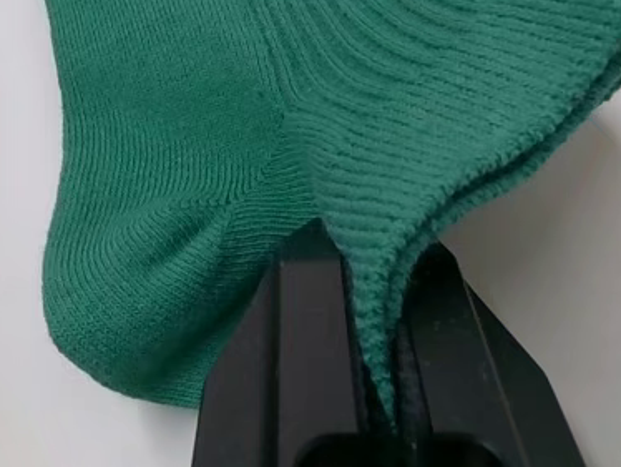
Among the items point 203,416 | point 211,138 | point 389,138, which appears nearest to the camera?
point 203,416

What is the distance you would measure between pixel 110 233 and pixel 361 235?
4.8 cm

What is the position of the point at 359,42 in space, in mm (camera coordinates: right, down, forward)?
(8, -31, 103)

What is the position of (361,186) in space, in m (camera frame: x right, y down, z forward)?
(0.006, -0.006, 0.082)

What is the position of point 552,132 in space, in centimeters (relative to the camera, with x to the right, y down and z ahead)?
(2.7, -1.1, 7.1)

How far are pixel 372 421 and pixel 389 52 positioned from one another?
0.056 meters

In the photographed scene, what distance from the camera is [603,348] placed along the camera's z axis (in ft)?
0.316

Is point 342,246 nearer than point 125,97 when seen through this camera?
Yes

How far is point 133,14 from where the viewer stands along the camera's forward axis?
124mm

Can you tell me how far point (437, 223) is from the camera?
7.0 cm

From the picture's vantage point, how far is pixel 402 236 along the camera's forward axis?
6.9 centimetres

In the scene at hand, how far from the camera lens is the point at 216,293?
0.096 metres

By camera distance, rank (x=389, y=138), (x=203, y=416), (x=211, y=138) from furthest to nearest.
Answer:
(x=211, y=138) → (x=389, y=138) → (x=203, y=416)

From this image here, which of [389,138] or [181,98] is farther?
[181,98]

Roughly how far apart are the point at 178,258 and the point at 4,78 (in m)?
0.079

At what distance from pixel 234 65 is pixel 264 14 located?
0.011m

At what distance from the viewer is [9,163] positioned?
0.136 metres

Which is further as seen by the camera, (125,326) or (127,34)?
(127,34)

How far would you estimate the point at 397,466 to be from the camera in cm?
6.6

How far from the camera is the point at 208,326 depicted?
0.321ft

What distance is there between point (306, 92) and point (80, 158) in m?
0.043

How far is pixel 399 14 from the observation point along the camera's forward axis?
0.327ft

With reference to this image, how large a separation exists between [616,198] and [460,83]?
0.036 m
